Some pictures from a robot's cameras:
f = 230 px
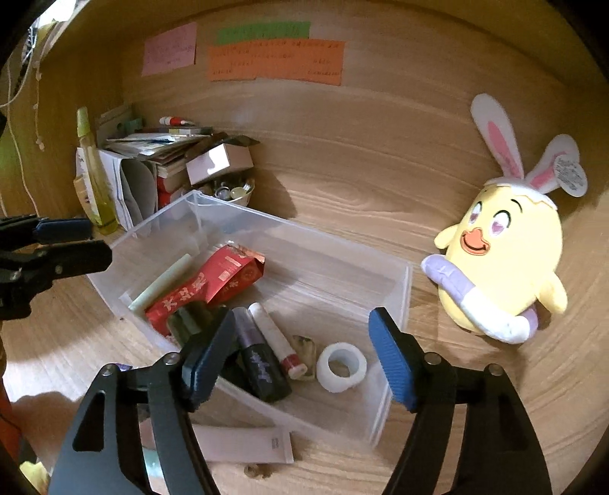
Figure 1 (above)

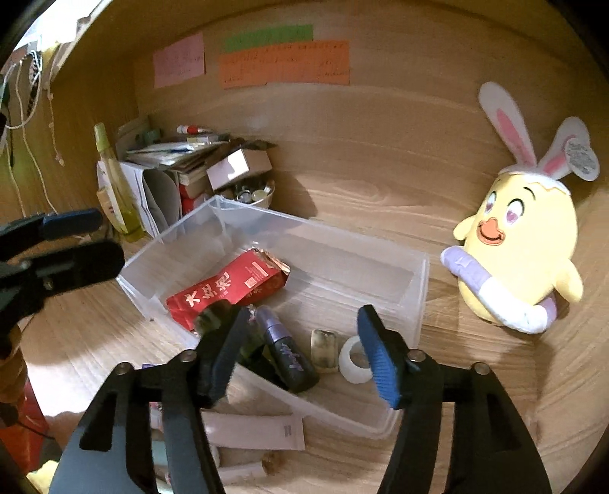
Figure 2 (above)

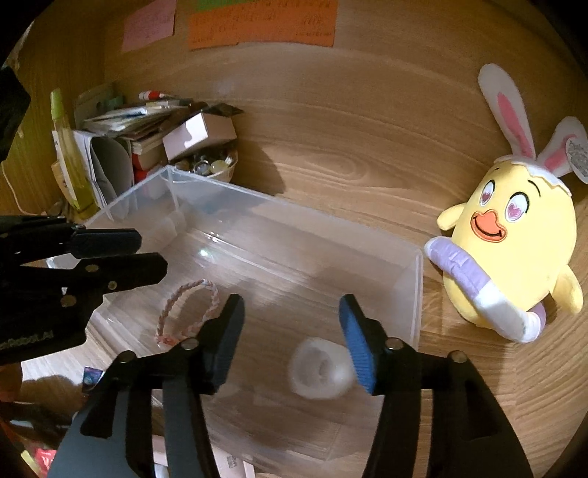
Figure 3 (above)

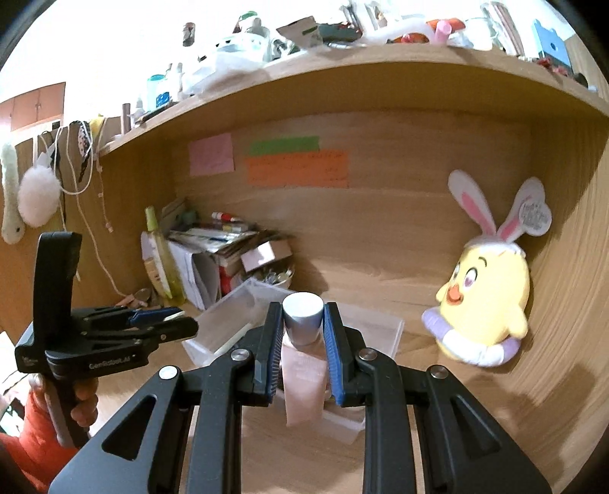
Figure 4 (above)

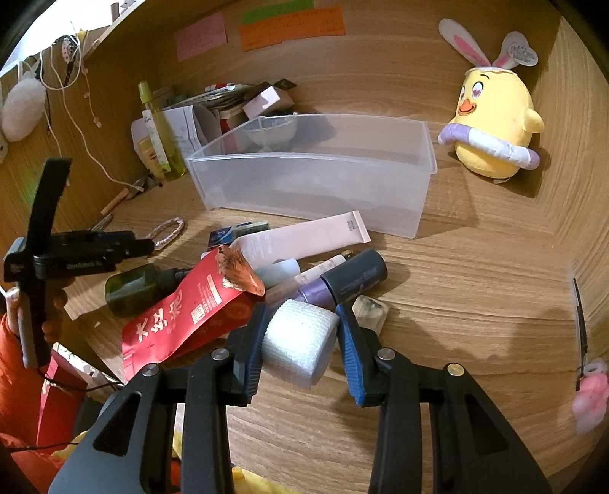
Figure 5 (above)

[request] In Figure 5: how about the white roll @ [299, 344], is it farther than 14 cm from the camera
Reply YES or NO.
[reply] NO
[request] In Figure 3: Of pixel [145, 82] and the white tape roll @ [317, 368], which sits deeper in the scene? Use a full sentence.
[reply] Of the pair pixel [145, 82] and the white tape roll @ [317, 368], the one farther out is pixel [145, 82].
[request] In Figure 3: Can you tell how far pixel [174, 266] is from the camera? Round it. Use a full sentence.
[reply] The distance from the camera to pixel [174, 266] is 21 cm.
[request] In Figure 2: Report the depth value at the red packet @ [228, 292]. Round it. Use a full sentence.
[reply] The distance from the camera to the red packet @ [228, 292] comes out to 23 cm.
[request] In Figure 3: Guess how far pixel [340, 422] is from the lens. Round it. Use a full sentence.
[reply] Relative to the camera, pixel [340, 422] sits at a depth of 12 cm.
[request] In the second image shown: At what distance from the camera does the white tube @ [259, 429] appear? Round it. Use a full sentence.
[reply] Relative to the camera, the white tube @ [259, 429] sits at a depth of 14 cm.
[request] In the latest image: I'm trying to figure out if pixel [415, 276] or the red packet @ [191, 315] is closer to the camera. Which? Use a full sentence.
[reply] Checking pixel [415, 276] against the red packet @ [191, 315], the one with less depth is the red packet @ [191, 315].
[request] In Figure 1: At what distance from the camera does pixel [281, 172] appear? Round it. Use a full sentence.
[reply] The depth of pixel [281, 172] is 34 cm.
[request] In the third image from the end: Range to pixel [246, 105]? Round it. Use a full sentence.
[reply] Pixel [246, 105] appears at a camera distance of 26 cm.
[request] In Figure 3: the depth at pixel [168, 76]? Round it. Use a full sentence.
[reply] The estimated depth of pixel [168, 76] from the camera is 25 cm.
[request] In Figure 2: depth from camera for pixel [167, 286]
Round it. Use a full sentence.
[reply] Pixel [167, 286] is at a depth of 24 cm.
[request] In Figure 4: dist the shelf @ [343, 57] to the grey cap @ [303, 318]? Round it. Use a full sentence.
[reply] The straight-line distance between the shelf @ [343, 57] and the grey cap @ [303, 318] is 17 cm.
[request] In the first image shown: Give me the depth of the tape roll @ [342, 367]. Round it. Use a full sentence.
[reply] The distance between the lens and the tape roll @ [342, 367] is 18 cm.
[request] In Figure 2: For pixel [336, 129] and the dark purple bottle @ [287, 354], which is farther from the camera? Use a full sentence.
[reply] Looking at pixel [336, 129] and the dark purple bottle @ [287, 354], the one further back is pixel [336, 129].
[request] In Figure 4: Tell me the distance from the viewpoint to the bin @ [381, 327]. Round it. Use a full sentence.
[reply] The depth of the bin @ [381, 327] is 30 cm.
